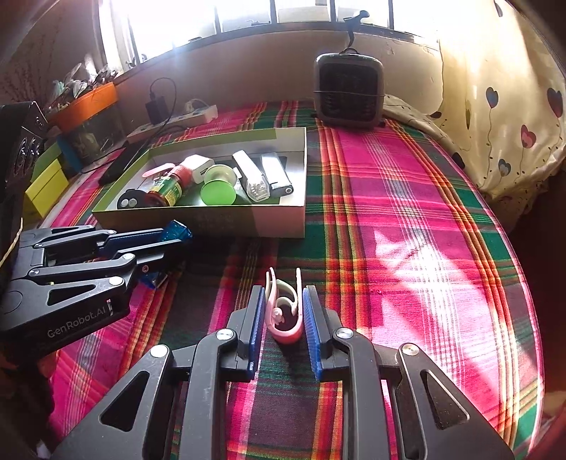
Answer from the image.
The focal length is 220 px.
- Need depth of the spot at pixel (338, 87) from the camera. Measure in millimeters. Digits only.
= 278
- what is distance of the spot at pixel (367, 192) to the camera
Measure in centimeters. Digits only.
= 20.7
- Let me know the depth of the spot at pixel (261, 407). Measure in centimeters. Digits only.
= 9.6
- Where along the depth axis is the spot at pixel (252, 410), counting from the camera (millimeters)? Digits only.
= 94
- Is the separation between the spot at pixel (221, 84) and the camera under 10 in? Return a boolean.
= False
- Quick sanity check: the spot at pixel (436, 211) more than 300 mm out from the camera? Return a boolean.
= False
